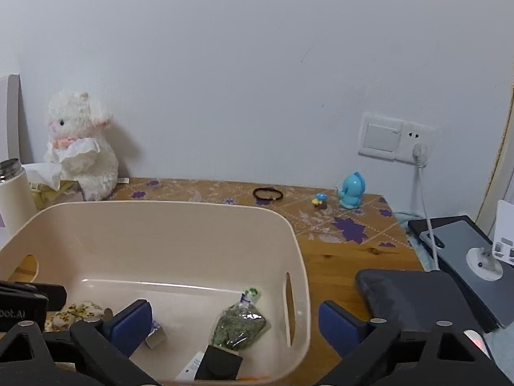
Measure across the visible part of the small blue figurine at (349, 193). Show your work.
True size ≈ 7.5 cm
Edge pixels: (345, 208), (357, 171)
Apparent size = √((357 − 345)² + (208 − 171)²) = 39 px
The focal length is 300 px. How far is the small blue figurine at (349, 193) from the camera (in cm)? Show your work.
Depth = focal length × true size / apparent size = 300 × 7.5 / 39 = 57.7 cm
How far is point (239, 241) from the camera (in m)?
0.341
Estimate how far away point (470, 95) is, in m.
0.466
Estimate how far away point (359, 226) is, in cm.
51.9
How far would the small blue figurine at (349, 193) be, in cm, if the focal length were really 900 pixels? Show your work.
Depth = focal length × true size / apparent size = 900 × 7.5 / 39 = 173.1 cm
